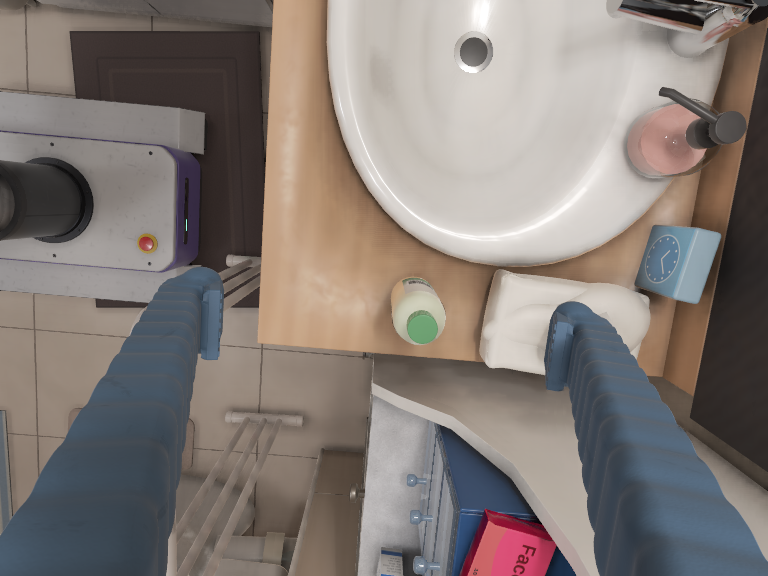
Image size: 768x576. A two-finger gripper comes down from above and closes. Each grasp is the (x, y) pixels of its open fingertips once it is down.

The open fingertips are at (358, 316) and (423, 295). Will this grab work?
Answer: No

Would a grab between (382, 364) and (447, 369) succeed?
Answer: No

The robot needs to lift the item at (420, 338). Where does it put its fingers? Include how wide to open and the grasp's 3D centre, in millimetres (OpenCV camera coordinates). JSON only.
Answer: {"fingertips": [[387, 329], [451, 309]], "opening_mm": 66, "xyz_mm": [35, 31, 491]}

